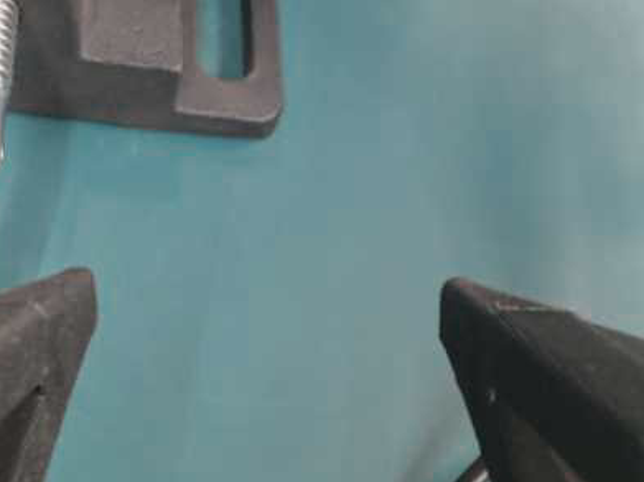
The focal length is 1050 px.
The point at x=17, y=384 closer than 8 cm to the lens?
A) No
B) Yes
A
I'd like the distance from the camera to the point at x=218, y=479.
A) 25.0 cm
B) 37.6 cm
A
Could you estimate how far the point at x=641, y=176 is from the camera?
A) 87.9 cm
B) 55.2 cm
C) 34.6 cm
C
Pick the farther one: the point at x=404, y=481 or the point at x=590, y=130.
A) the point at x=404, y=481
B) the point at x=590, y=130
B
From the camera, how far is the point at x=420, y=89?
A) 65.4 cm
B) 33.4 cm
B
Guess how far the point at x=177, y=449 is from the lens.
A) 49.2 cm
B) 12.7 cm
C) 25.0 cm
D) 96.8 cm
C
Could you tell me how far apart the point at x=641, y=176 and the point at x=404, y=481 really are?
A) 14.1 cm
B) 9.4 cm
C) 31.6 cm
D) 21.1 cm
A
